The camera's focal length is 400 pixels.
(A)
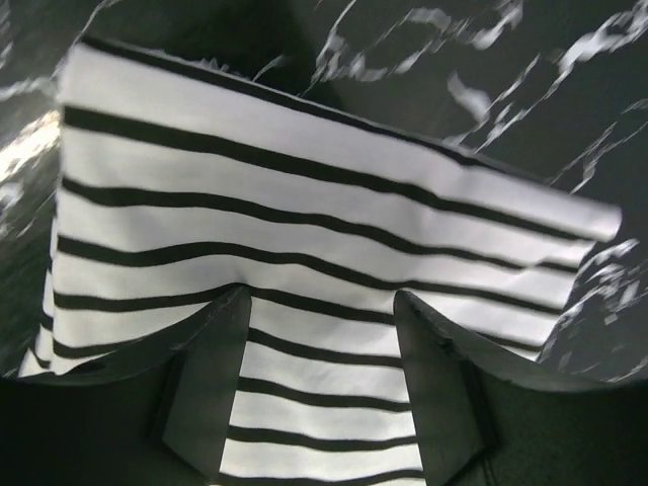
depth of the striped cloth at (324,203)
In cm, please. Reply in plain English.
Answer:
From the lens, the striped cloth at (324,203) is about 14.0 cm away.
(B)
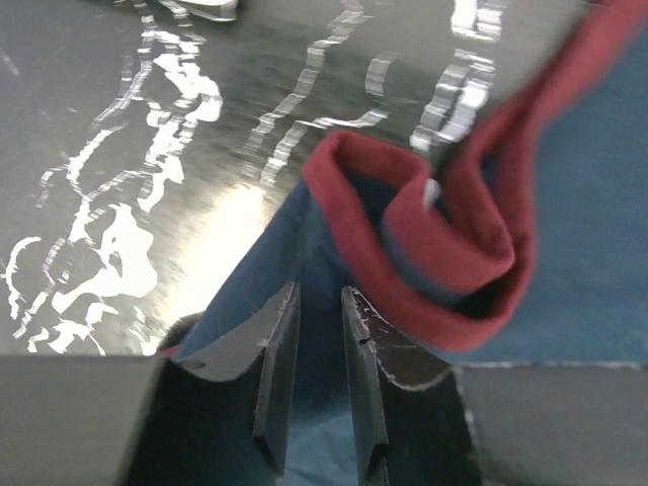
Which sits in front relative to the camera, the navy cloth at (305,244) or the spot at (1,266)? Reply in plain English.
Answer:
Between the navy cloth at (305,244) and the spot at (1,266), the lens is nearest to the navy cloth at (305,244).
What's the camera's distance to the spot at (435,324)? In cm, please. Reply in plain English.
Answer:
The distance from the camera to the spot at (435,324) is 13.4 cm.
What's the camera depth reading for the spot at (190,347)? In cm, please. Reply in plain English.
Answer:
In camera coordinates, the spot at (190,347) has a depth of 15.3 cm.
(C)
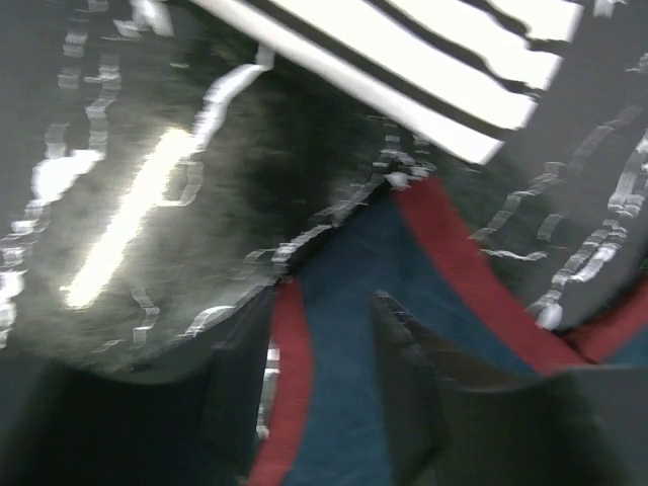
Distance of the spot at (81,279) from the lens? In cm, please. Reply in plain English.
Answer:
The photo places the spot at (81,279) at a depth of 16.7 cm.
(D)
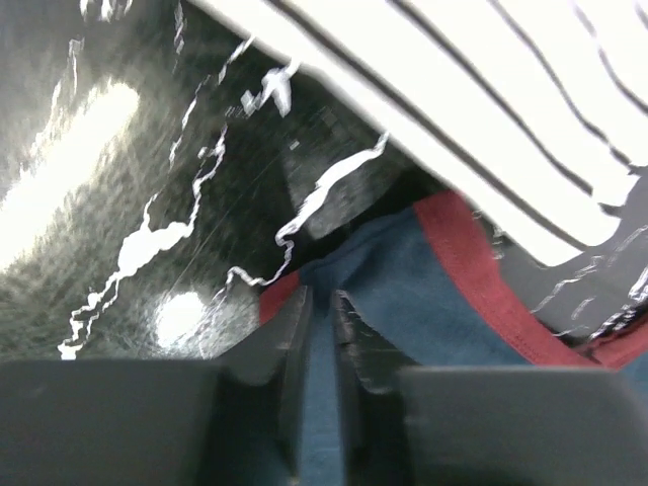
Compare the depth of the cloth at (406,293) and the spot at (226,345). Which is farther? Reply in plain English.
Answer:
In this photo, of the cloth at (406,293) and the spot at (226,345), the more distant one is the cloth at (406,293).
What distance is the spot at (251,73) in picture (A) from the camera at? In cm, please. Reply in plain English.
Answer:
The spot at (251,73) in picture (A) lies at roughly 12.7 cm from the camera.
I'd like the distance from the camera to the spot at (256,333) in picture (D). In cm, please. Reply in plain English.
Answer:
Looking through the camera, the spot at (256,333) in picture (D) is about 9.5 cm away.
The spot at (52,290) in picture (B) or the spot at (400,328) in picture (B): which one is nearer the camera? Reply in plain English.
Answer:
The spot at (52,290) in picture (B) and the spot at (400,328) in picture (B) differ in depth, and the closer of them is the spot at (400,328) in picture (B).
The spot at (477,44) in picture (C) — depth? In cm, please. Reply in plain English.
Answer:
The distance between the lens and the spot at (477,44) in picture (C) is 13.9 cm.
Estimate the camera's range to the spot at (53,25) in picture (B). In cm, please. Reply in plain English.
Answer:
The camera sees the spot at (53,25) in picture (B) at a depth of 15.7 cm.
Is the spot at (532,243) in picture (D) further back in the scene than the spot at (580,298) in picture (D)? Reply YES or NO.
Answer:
NO
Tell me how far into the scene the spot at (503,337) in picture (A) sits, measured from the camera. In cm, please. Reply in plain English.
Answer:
The depth of the spot at (503,337) in picture (A) is 18.5 cm.
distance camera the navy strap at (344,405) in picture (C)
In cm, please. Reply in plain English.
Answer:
The range from the camera to the navy strap at (344,405) in picture (C) is 19.9 cm.
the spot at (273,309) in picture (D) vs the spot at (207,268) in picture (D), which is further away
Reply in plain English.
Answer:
Between the spot at (273,309) in picture (D) and the spot at (207,268) in picture (D), the more distant from the lens is the spot at (207,268) in picture (D).
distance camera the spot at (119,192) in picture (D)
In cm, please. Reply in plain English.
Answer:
The camera sees the spot at (119,192) in picture (D) at a depth of 12.8 cm.
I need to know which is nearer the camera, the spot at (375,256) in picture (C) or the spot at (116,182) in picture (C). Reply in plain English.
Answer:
When the spot at (375,256) in picture (C) and the spot at (116,182) in picture (C) are compared by distance to the camera, the closer is the spot at (116,182) in picture (C).
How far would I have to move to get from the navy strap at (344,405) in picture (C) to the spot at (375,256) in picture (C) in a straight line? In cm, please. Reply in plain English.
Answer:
In the real scene, the navy strap at (344,405) in picture (C) and the spot at (375,256) in picture (C) are separated by 7.9 cm, point to point.
